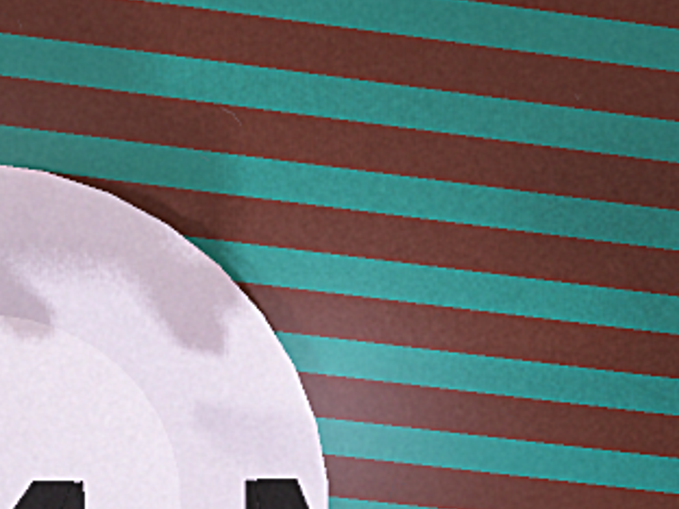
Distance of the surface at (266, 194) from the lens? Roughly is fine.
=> about 20 cm
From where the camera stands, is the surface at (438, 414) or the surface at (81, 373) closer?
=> the surface at (81, 373)
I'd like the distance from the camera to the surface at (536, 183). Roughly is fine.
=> about 22 cm
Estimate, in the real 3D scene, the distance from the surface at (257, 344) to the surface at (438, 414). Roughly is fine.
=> about 7 cm
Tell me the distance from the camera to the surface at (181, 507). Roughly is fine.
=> about 20 cm
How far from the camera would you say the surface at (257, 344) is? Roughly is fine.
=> about 18 cm
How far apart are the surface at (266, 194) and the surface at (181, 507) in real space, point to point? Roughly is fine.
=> about 11 cm
